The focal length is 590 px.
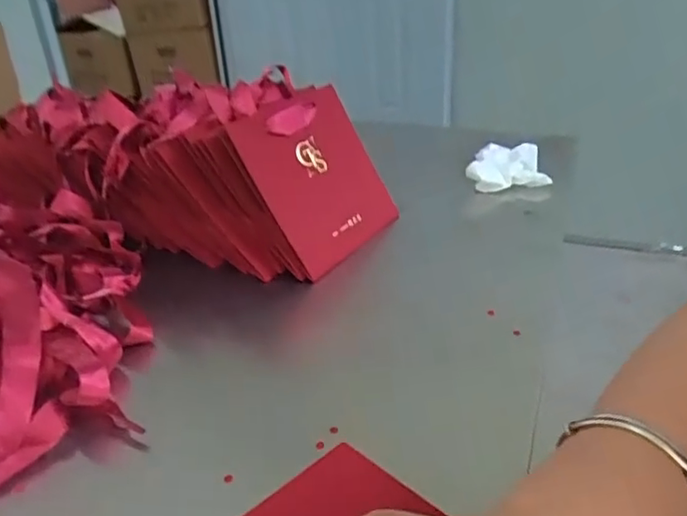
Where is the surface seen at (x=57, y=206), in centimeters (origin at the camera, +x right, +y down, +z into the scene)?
(-25.4, -4.5, 52.8)

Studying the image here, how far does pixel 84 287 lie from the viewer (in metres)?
0.442

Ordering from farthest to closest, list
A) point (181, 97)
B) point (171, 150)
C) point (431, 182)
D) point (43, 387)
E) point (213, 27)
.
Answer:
point (213, 27), point (431, 182), point (181, 97), point (171, 150), point (43, 387)

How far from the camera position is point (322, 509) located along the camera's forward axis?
0.287 metres

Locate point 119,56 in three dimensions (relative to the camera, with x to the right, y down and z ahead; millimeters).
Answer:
(-855, -768, 2273)

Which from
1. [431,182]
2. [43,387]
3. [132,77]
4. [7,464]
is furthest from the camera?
[132,77]

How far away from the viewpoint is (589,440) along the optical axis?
0.792 ft

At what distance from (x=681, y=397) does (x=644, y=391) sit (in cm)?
1.4

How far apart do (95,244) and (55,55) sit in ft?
3.581

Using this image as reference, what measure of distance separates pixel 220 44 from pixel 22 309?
186.1cm

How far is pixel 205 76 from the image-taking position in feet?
7.614

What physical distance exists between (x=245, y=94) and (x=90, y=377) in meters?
0.266

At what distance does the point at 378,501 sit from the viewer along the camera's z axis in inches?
11.60

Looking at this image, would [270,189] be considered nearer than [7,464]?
No

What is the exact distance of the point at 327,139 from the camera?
531mm

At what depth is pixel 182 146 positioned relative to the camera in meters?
0.479

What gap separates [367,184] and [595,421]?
35.3 centimetres

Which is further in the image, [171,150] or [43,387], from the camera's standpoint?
[171,150]

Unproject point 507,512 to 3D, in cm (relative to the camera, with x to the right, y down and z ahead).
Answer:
(5.9, 9.1, 21.4)

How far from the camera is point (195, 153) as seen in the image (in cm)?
47.5

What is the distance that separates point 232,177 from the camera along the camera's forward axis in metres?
0.468

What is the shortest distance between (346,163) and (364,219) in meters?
0.053

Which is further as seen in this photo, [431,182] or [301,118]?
[431,182]
